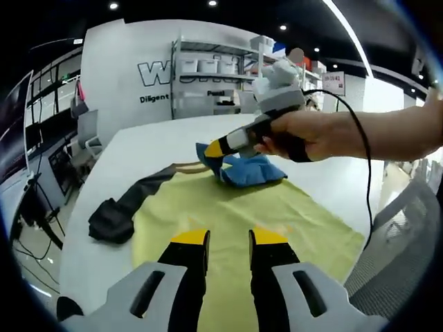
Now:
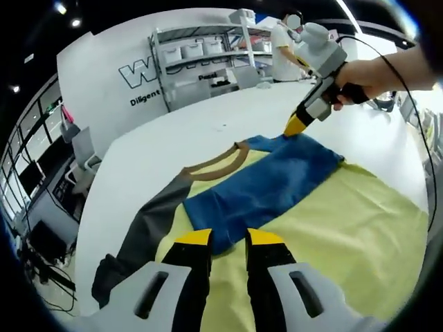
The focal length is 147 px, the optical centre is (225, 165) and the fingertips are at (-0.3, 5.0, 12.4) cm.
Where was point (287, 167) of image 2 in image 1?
[239, 176]
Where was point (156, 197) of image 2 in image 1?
[149, 176]
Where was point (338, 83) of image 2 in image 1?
[273, 127]
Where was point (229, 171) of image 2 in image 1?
[202, 170]
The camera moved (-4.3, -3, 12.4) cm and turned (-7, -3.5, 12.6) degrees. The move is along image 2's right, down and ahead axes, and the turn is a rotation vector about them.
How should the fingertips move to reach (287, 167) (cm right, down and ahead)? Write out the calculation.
Match in image 1: (239, 176)
Lens distortion: too large to triangulate
Depth by eye ≈ 21.6 cm
Right of the camera ≈ 9.8 cm
Down from the camera ≈ 0.3 cm
Offset = (right, down, depth) - fingertips = (9.8, 0.3, 21.6) - (-0.3, 5.0, 12.4) = (10.1, -4.7, 9.2) cm
Would the fingertips close on that exact spot? no
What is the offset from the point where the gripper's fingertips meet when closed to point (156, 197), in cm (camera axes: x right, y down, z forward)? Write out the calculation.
Match in image 1: (149, 176)
Lens distortion: small
Corrected for the turn = (149, 176) rotated by (7, 3.5, -12.6) degrees = (163, 173)
Parallax in y = 173 - 197 = -24 px
Pixels from centre = 173 - 165 = 8 px
Depth = (focal length · move down - pixels from centre · move ahead) / parallax = (147 · (-3) - 8 · 12.4) / (-24) = (-441 - 99.2) / (-24) = -540.2 / (-24) = 22.5 cm
Right of the camera ≈ -11.5 cm
Down from the camera ≈ 5.4 cm
Offset = (right, down, depth) - fingertips = (-11.5, 5.4, 22.5) - (-0.3, 5.0, 12.4) = (-11.2, 0.4, 10.1) cm
Would the fingertips close on that exact spot? no
